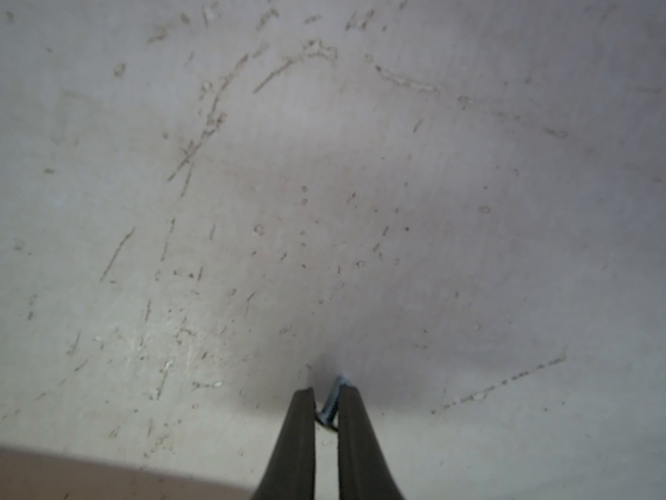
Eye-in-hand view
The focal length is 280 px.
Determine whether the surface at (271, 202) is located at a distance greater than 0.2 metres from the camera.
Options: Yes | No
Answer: No
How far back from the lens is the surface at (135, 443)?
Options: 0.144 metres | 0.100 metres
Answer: 0.100 metres
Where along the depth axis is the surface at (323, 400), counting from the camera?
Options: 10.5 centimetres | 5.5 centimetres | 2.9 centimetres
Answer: 10.5 centimetres
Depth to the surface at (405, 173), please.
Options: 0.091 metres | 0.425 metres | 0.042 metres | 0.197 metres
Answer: 0.091 metres
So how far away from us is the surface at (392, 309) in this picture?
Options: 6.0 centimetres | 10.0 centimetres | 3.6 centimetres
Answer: 10.0 centimetres
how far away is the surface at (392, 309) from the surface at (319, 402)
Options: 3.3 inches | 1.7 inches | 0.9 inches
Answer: 1.7 inches
